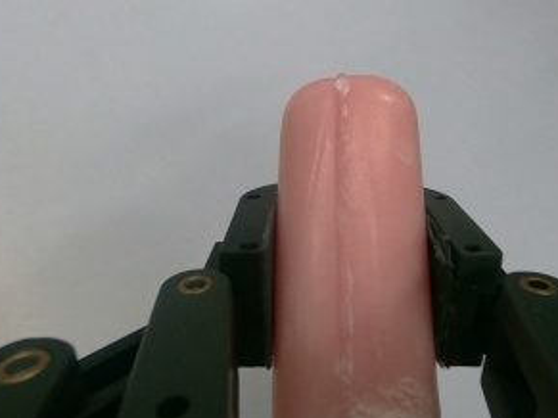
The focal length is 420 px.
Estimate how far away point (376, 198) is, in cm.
8.7
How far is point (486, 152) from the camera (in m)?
0.240
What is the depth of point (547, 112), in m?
0.262
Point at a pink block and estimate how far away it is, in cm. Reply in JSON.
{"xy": [357, 411], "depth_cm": 7.3}
